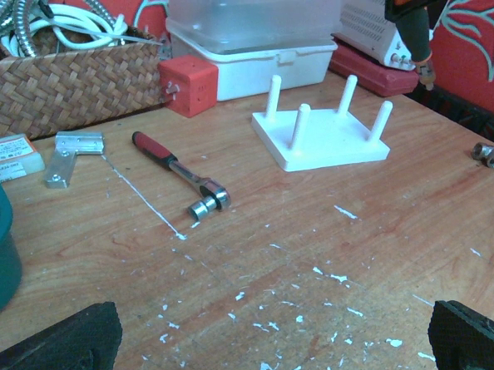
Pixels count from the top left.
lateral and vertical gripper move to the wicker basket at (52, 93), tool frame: left by 231 millimeters, up by 31 millimeters
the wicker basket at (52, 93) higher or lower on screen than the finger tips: higher
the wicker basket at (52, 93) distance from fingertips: 361 millimeters
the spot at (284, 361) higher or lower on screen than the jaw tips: lower
